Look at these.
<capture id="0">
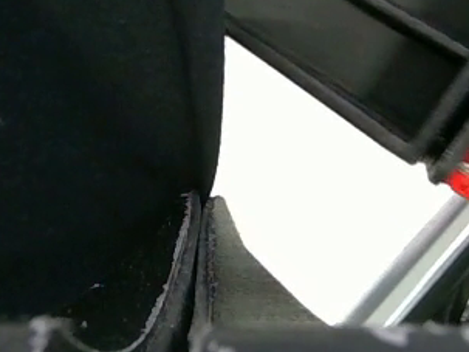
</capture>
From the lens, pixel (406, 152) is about 13 centimetres away.
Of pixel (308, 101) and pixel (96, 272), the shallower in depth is pixel (96, 272).
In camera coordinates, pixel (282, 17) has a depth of 14 centimetres.
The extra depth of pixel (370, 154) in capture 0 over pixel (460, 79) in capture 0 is 13 centimetres.
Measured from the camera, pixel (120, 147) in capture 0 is 15 centimetres away.
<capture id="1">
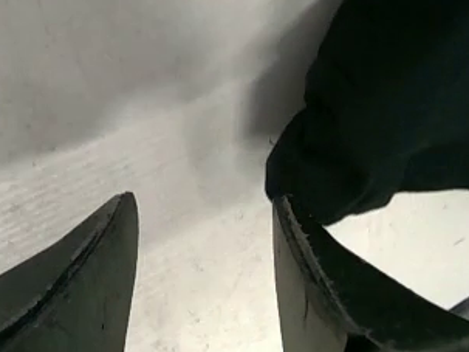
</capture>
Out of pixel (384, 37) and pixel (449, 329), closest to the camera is pixel (449, 329).
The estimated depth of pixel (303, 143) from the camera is 17 centimetres.
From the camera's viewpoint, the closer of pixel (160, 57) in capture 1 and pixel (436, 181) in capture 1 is pixel (160, 57) in capture 1.
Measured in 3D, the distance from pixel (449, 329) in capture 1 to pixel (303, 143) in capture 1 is 11 centimetres.
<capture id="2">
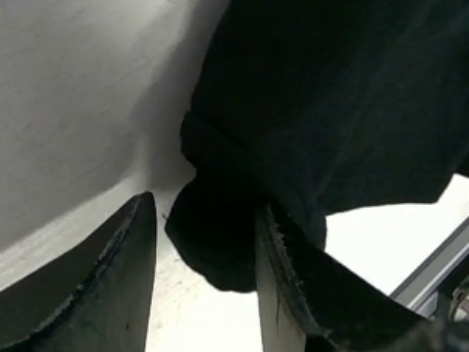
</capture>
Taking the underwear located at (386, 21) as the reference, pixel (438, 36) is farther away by 4 centimetres.
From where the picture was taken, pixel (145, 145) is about 16 centimetres away.
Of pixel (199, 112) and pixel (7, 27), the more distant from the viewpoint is pixel (199, 112).
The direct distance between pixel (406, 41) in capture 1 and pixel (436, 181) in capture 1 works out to 9 centimetres.
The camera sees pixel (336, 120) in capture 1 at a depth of 17 centimetres.
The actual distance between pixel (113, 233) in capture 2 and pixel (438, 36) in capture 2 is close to 14 centimetres.
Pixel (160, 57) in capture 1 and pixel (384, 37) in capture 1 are 6 centimetres apart.
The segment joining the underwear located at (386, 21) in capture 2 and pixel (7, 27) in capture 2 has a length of 9 centimetres.
